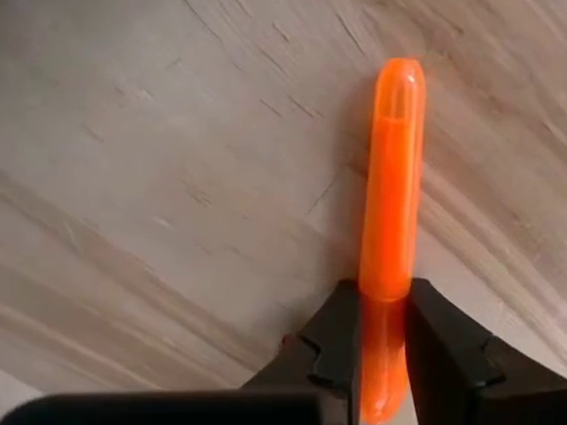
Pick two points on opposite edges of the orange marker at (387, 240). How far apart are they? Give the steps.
Real size ~ 1.2 cm
Opposite edges: (360, 239), (416, 242)
Apparent size = sqrt((416 - 360)**2 + (242 - 239)**2) = 56 px
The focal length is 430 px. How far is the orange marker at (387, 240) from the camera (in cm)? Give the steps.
Distance = focal length * real size / apparent size = 430 * 1.2 / 56 = 9.2 cm
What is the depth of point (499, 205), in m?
0.093
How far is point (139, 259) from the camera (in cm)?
9.8
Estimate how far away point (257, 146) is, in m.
0.088
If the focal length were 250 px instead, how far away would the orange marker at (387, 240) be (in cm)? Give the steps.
Distance = focal length * real size / apparent size = 250 * 1.2 / 56 = 5.4 cm
